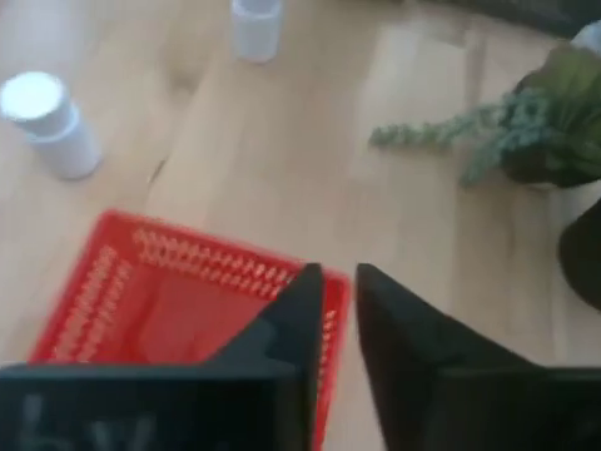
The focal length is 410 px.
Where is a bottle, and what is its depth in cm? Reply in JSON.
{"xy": [34, 102], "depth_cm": 24.2}
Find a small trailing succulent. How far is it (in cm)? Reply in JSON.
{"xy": [565, 133], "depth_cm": 28.3}
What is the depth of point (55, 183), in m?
0.300
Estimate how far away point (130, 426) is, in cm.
3.5
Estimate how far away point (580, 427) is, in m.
0.035
